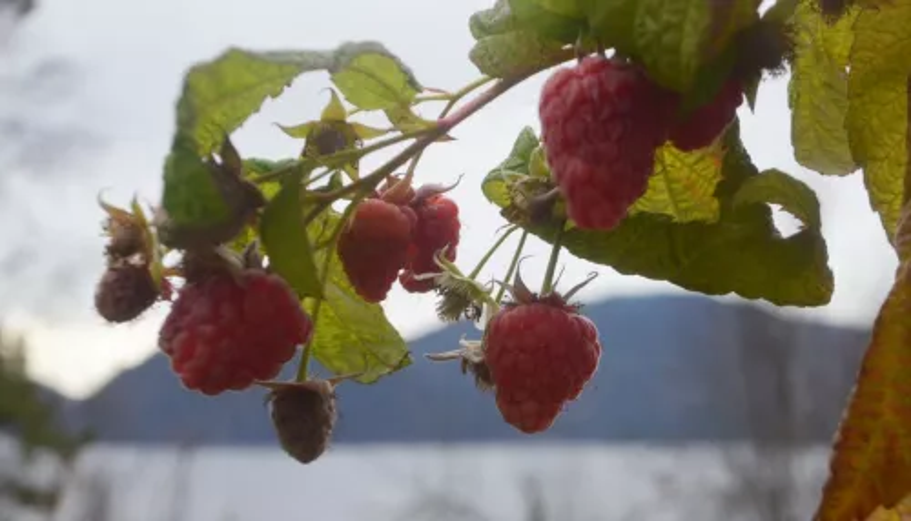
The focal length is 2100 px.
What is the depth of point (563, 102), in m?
0.290
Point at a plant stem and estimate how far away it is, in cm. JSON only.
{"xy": [421, 143], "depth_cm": 31.2}
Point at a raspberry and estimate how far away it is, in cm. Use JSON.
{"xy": [602, 137], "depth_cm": 28.4}
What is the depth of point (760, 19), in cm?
28.1
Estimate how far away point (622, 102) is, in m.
0.283
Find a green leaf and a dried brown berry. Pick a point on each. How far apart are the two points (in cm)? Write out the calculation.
Green leaf: pixel (704, 245), depth: about 32.9 cm
Dried brown berry: pixel (303, 418), depth: about 32.1 cm
Difference in the image plane: about 6.7 cm
Depth difference = 32.9 - 32.1 = 0.8 cm
Straight-line distance = sqrt(difference in the image plane^2 + depth difference^2) = sqrt(6.7^2 + 0.8^2) = 6.7 cm
